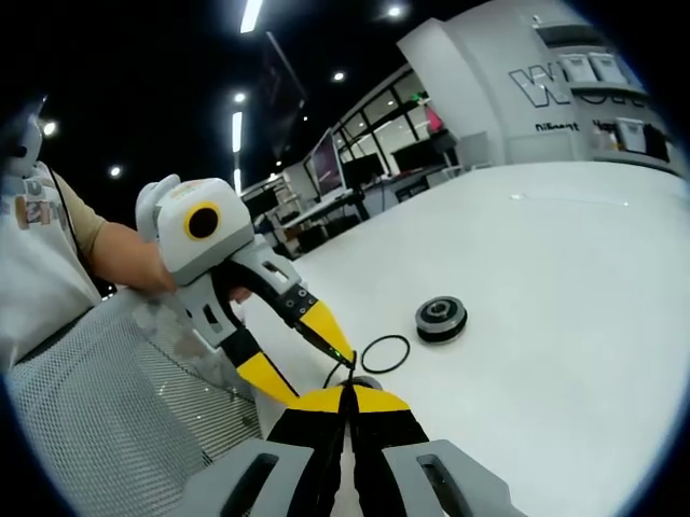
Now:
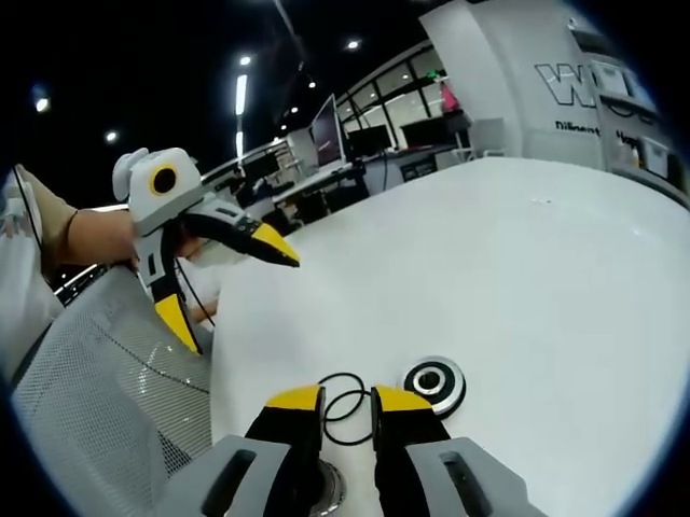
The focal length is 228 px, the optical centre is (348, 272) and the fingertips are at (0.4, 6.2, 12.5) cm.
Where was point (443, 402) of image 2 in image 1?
[450, 320]
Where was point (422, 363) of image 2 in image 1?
[431, 302]
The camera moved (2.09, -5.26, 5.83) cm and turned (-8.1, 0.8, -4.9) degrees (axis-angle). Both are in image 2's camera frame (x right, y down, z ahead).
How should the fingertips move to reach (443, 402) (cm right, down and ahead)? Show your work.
In image 1: (450, 320)
Lens distortion: too large to triangulate
Depth ≈ 10.4 cm
Right of the camera ≈ 5.3 cm
Down from the camera ≈ 7.2 cm
From the fingertips = (right, down, depth) - fingertips = (5.3, 7.2, 10.4) - (0.4, 6.2, 12.5) = (4.9, 1.0, -2.1) cm
Between the fingers? maybe
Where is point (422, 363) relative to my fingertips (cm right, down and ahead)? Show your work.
In image 1: (431, 302)
Lens distortion: small
Without the rotation = (431, 302) rotated by (8.1, -0.8, 4.9) degrees = (425, 276)
Disparity in y = 276 - 363 = -87 px
Pixels from centre = 276 - 272 = 4 px
Depth = (focal length * move down - pixels from centre * move ahead) / disparity = (228 * (-5.26) - 4 * 5.83) / (-87) = (-1199.28 - 23.32) / (-87) = -1222.6 / (-87) = 14.1 cm
Right of the camera ≈ 5.0 cm
Down from the camera ≈ 6.2 cm
From the fingertips = (right, down, depth) - fingertips = (5.0, 6.2, 14.1) - (0.4, 6.2, 12.5) = (4.6, 0.0, 1.6) cm
Between the fingers? maybe
